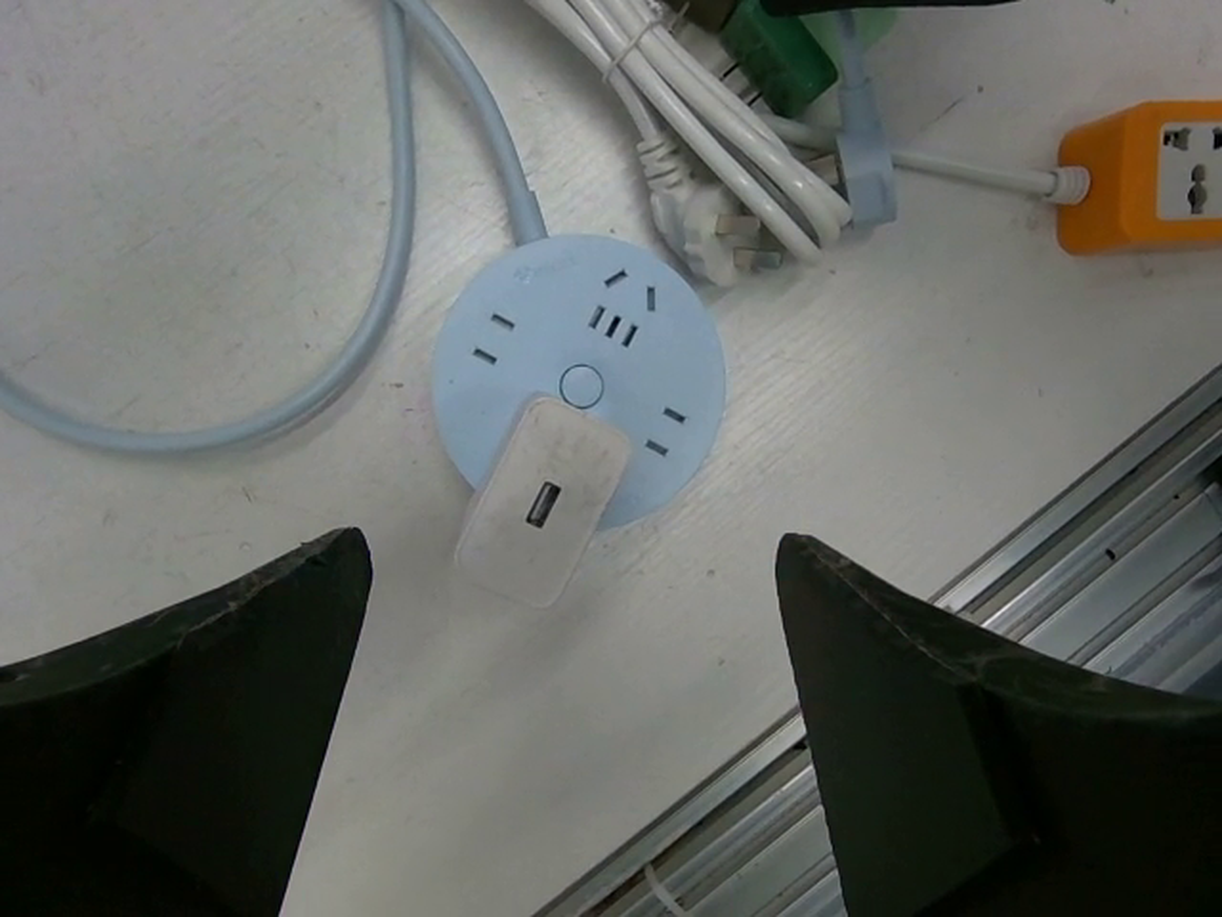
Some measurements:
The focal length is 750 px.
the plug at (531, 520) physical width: 31 millimetres
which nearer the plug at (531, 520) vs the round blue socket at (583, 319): The plug
